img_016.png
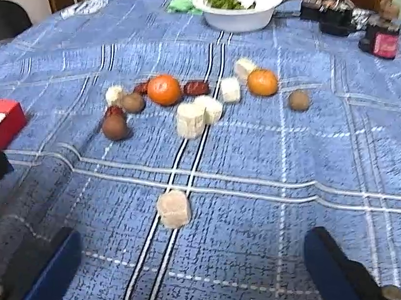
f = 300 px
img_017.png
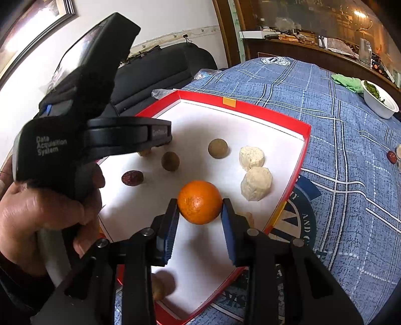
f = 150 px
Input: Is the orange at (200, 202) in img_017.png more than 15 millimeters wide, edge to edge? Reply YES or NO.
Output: YES
